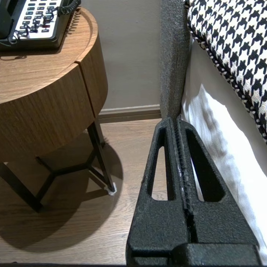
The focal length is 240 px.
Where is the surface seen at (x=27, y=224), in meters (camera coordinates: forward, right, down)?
(0.883, -0.382, 0.330)

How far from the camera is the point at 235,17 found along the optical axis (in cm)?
36.1

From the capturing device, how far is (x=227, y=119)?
374mm

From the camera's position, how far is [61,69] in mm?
450

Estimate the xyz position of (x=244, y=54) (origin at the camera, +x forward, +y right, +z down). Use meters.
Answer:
(0.325, 0.155, -0.110)

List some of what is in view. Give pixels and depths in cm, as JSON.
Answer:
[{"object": "table", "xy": [2, 97], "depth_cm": 41.1}, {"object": "phone", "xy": [24, 24], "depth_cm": 48.6}]

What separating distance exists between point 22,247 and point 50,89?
2.173 feet

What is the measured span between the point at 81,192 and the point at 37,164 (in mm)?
245

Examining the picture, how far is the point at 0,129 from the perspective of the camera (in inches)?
17.00

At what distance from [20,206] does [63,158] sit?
9.63 inches

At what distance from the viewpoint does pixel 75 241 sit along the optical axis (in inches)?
32.70

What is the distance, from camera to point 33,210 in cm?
91.7

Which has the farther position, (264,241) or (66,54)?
(66,54)

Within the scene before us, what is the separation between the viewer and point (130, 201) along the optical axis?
910 mm

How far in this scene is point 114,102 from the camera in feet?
3.537

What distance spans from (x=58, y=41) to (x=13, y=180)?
47.7 centimetres

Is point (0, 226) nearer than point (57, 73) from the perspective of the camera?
No
